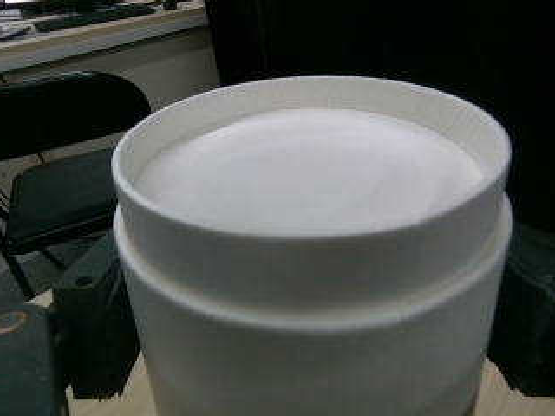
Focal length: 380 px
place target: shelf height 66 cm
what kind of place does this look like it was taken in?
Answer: it looks like an office or lab, with a desk and a folding chair in the background.
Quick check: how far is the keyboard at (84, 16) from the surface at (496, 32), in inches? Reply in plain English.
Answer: Straight-line distance, the keyboard at (84, 16) to the surface at (496, 32): 54.4 inches.
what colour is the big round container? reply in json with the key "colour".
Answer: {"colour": "white"}
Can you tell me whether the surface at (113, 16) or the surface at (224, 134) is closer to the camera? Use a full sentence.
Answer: Between the surface at (113, 16) and the surface at (224, 134), the one closer to the camera is the surface at (224, 134).
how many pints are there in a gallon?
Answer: there are 8 pints in a gallon.
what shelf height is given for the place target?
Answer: the shelf height given is 66 cm.
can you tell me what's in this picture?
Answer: a white cylindrical container with a slightly sunken top sits between two dark gripper jaws, with a chair and a desk behind it.
